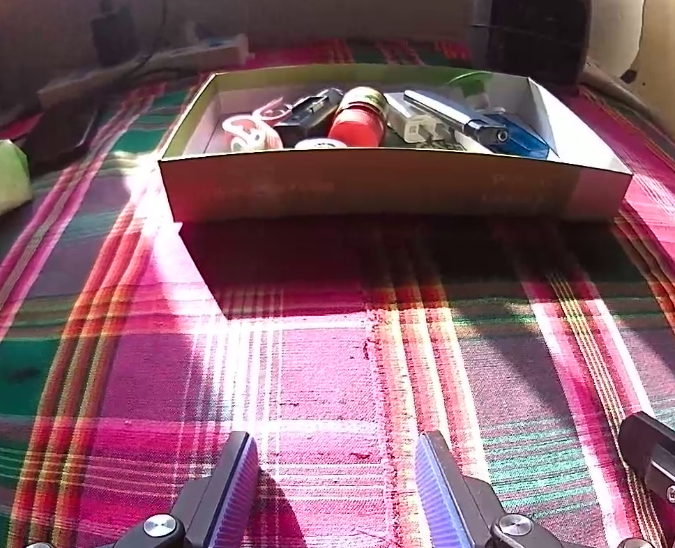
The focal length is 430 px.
Compared with point column 1, row 415, is point column 58, row 106 farther from the camera?
a. No
b. Yes
Answer: b. Yes
Compared with point column 57, row 206, is point column 522, row 164 farther from the camera?
a. No
b. Yes
Answer: a. No
Compared with point column 236, row 144, is point column 469, row 355 farther from the camera?
a. No
b. Yes
Answer: a. No
how far between point column 57, row 206 and point column 469, row 355
a. 3.0 cm
b. 25.1 cm
c. 6.1 cm
d. 12.3 cm
Answer: b. 25.1 cm
How far from the camera would you say point column 328, row 350 is?
a. 4.7 cm
b. 26.3 cm
c. 14.8 cm
d. 8.4 cm
Answer: c. 14.8 cm
